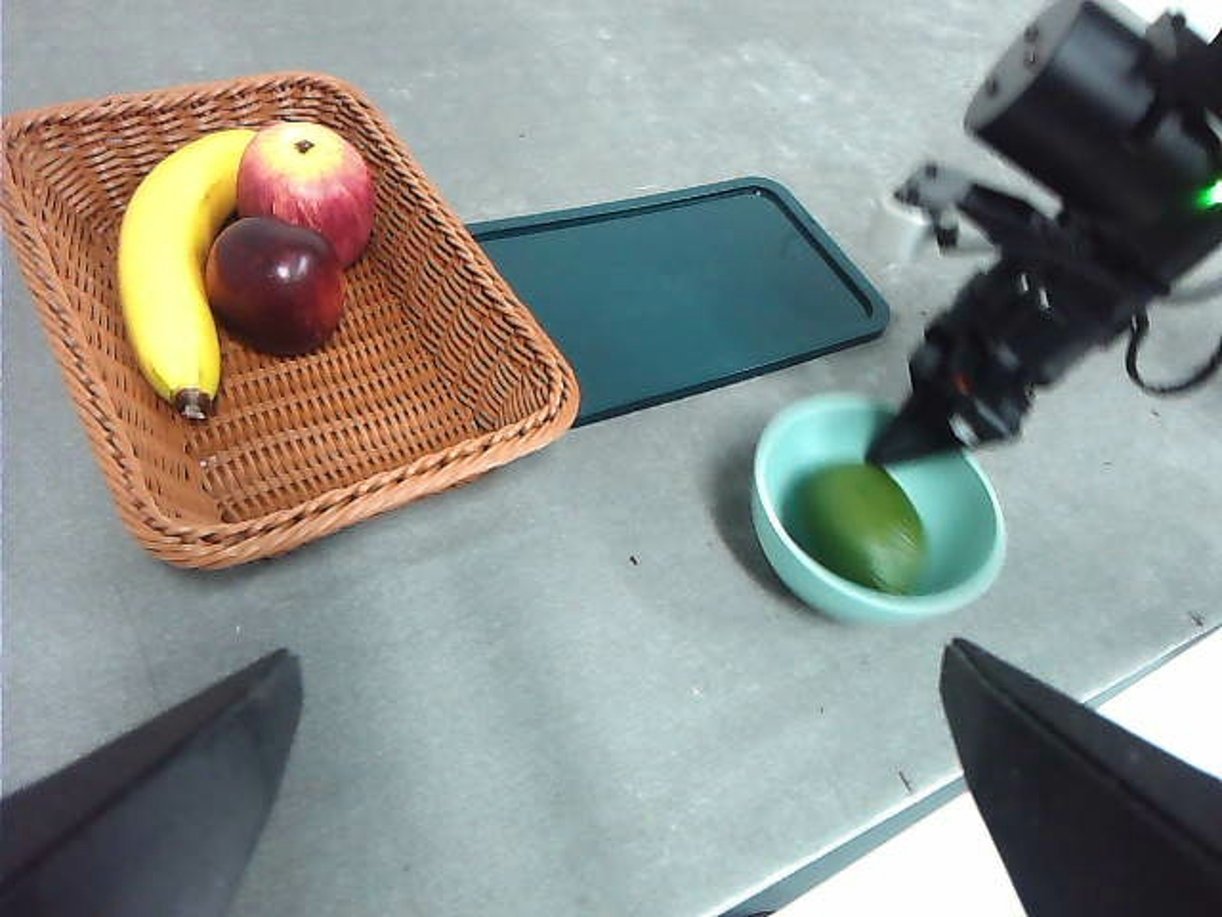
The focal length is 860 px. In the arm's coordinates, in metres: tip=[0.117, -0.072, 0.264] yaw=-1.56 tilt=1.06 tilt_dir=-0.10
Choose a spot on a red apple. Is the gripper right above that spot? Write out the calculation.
Red apple: pixel (308, 176)
Where the gripper would land: below the image
Offset right in the image ≈ -0.130 m
Offset up in the image ≈ 0.327 m
Image right, in the arm's axes = (cos(yaw), sin(yaw)) = (cos(-1.56), sin(-1.56)) = (0.011, -1.000)
Image up, in the arm's axes = (-sin(yaw), cos(yaw)) = (1.000, 0.011)
Move = offset right × image right + offset up × image up = -0.130 × (0.011, -1.000) + 0.327 × (1.000, 0.011) = (0.326, 0.134) m
New position = tip + move = (0.117, -0.072) + (0.326, 0.134) = (0.443, 0.062) m
Distance to move = √(0.326² + 0.134²) = 0.352 m
Lined up (within 0.02 m)? 0.352 ≥ 0.02, so no
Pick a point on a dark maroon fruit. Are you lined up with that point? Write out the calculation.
Dark maroon fruit: pixel (272, 276)
Where the gripper would land: below the image
Offset right in the image ≈ -0.135 m
Offset up in the image ≈ 0.268 m
Image right, in the arm's axes = (cos(yaw), sin(yaw)) = (cos(-1.56), sin(-1.56)) = (0.011, -1.000)
Image up, in the arm's axes = (-sin(yaw), cos(yaw)) = (1.000, 0.011)
Move = offset right × image right + offset up × image up = -0.135 × (0.011, -1.000) + 0.268 × (1.000, 0.011) = (0.267, 0.138) m
New position = tip + move = (0.117, -0.072) + (0.267, 0.138) = (0.384, 0.066) m
Distance to move = √(0.267² + 0.138²) = 0.301 m
Lined up (within 0.02 m)? 0.301 ≥ 0.02, so no
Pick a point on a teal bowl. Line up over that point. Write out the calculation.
Teal bowl: pixel (965, 558)
Where the gripper would land: below the image
Offset right in the image ≈ 0.213 m
Offset up in the image ≈ 0.183 m
Image right, in the arm's axes = (cos(yaw), sin(yaw)) = (cos(-1.56), sin(-1.56)) = (0.011, -1.000)
Image up, in the arm's axes = (-sin(yaw), cos(yaw)) = (1.000, 0.011)
Move = offset right × image right + offset up × image up = 0.213 × (0.011, -1.000) + 0.183 × (1.000, 0.011) = (0.185, -0.211) m
New position = tip + move = (0.117, -0.072) + (0.185, -0.211) = (0.302, -0.283) m
Distance to move = √(0.185² + (-0.211)²) = 0.281 m
Lined up to begin with (within 0.02 m)? 0.281 ≥ 0.02, so no
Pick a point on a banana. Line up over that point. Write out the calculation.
Banana: pixel (165, 256)
Where the gripper would land: below the image
Offset right in the image ≈ -0.188 m
Offset up in the image ≈ 0.281 m
Image right, in the arm's axes = (cos(yaw), sin(yaw)) = (cos(-1.56), sin(-1.56)) = (0.011, -1.000)
Image up, in the arm's axes = (-sin(yaw), cos(yaw)) = (1.000, 0.011)
Move = offset right × image right + offset up × image up = -0.188 × (0.011, -1.000) + 0.281 × (1.000, 0.011) = (0.279, 0.191) m
New position = tip + move = (0.117, -0.072) + (0.279, 0.191) = (0.396, 0.119) m
Distance to move = √(0.279² + 0.191²) = 0.338 m
Lined up to begin with (within 0.02 m)? 0.338 ≥ 0.02, so no
